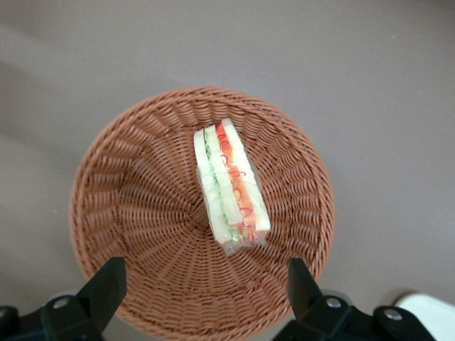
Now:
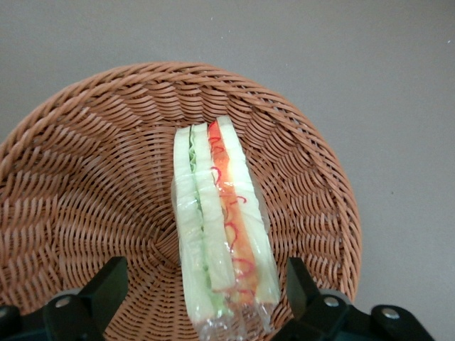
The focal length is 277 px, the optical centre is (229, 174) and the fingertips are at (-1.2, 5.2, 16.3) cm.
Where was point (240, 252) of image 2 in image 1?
[244, 204]
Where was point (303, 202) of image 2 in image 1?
[291, 173]
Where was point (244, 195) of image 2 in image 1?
[244, 170]
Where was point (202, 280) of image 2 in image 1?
[223, 221]
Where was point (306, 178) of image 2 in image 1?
[289, 155]
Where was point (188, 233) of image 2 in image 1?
[211, 197]
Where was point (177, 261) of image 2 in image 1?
[206, 224]
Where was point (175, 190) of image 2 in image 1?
[199, 173]
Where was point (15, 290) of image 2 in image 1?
[101, 253]
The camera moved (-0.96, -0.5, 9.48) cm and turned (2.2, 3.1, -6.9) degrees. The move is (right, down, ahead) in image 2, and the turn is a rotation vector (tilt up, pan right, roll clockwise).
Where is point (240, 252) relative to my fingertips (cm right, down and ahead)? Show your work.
Match in image 1: (244, 204)
Lens distortion: small
With the camera's turn undone = (244, 204) rotated by (-2.2, -3.1, 6.9) degrees = (225, 215)
Shift in y = 215 - 252 = -37 px
Pixels from centre = 215 - 174 = 41 px
Depth = (focal length × move down - pixels from centre × move ahead) / shift = (277 × (-0.5) - 41 × 9.48) / (-37) = (-138.5 - 388.68) / (-37) = -527.18 / (-37) = 14.2 cm
Right of the camera = (x - centre x) × depth / focal length = (240 - 229) × 14.2 / 277 = 0.6 cm
Down from the camera = (y - centre y) × depth / focal length = (252 - 174) × 14.2 / 277 = 4.0 cm
Offset = (right, down, depth) - fingertips = (0.6, 4.0, 14.2) - (-1.2, 5.2, 16.3) = (1.8, -1.2, -2.1) cm
Is that point where the fingertips would close? maybe
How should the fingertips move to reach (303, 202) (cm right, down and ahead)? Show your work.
Match in image 1: (291, 173)
Lens distortion: small
With the camera's turn undone = (291, 173) rotated by (-2.2, -3.1, 6.9) degrees = (275, 190)
Shift in x = 275 - 303 = -28 px
Pixels from centre = 275 - 229 = 46 px
Depth = (focal length × move right - pixels from centre × move ahead) / shift = (277 × (-0.96) - 46 × 9.48) / (-28) = (-265.92 - 436.08) / (-28) = -702 / (-28) = 25.1 cm
Right of the camera = (x - centre x) × depth / focal length = (303 - 229) × 25.1 / 277 = 6.7 cm
Down from the camera = (y - centre y) × depth / focal length = (202 - 174) × 25.1 / 277 = 2.5 cm
Offset = (right, down, depth) - fingertips = (6.7, 2.5, 25.1) - (-1.2, 5.2, 16.3) = (7.9, -2.7, 8.8) cm
Is that point where the fingertips would close? no
